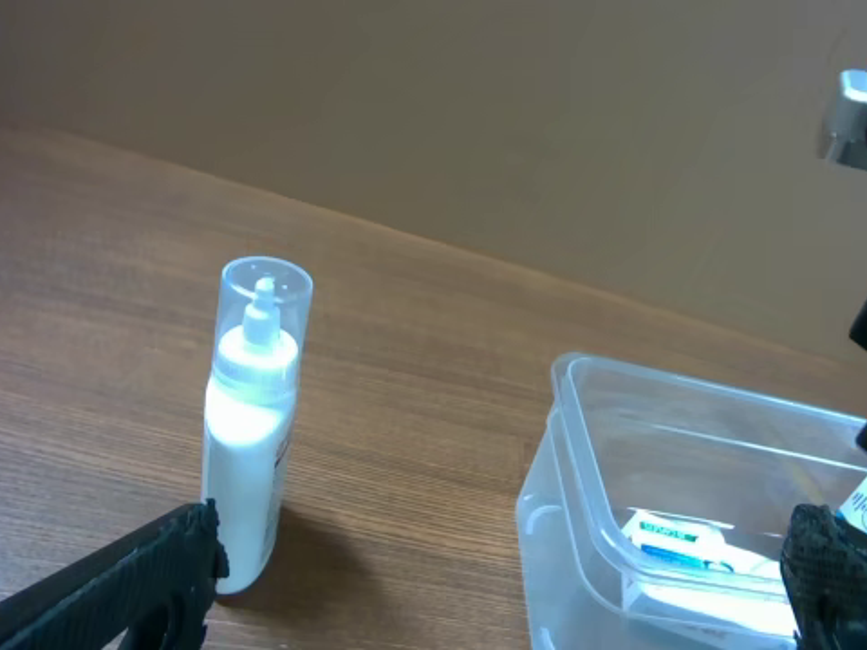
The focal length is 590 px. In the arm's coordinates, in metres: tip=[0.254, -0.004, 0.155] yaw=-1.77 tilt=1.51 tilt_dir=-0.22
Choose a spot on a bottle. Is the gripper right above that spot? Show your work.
Bottle: at (264, 291)
Going straight down, the gripper lands: below the image
Error right in the image: about -0.073 m
Error up in the image: about 0.113 m
Image right, in the arm's axes = (cos(yaw), sin(yaw)) = (cos(-1.77), sin(-1.77)) = (-0.198, -0.980)
Image up, in the arm's axes = (-sin(yaw), cos(yaw)) = (0.980, -0.198)
Move = error right * image right + error up * image up = -0.073 * (-0.198, -0.980) + 0.113 * (0.980, -0.198) = (0.125, 0.049) m
Target = tip + move = (0.254, -0.004) + (0.125, 0.049) = (0.379, 0.045) m
Distance to move = sqrt(0.125^2 + 0.049^2) = 0.134 m
Lined up (within 0.02 m)? 0.134 >= 0.02, so no
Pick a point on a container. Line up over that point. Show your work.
Container: at (707, 452)
Going straight down, the gripper lands: below the image
Error right in the image: about 0.164 m
Error up in the image: about 0.194 m
Image right, in the arm's axes = (cos(yaw), sin(yaw)) = (cos(-1.77), sin(-1.77)) = (-0.198, -0.980)
Image up, in the arm's axes = (-sin(yaw), cos(yaw)) = (0.980, -0.198)
Move = error right * image right + error up * image up = 0.164 * (-0.198, -0.980) + 0.194 * (0.980, -0.198) = (0.158, -0.199) m
Target = tip + move = (0.254, -0.004) + (0.158, -0.199) = (0.412, -0.203) m
Distance to move = sqrt(0.158^2 + (-0.199)^2) = 0.254 m
Lined up before the move (within 0.02 m)? 0.254 >= 0.02, so no
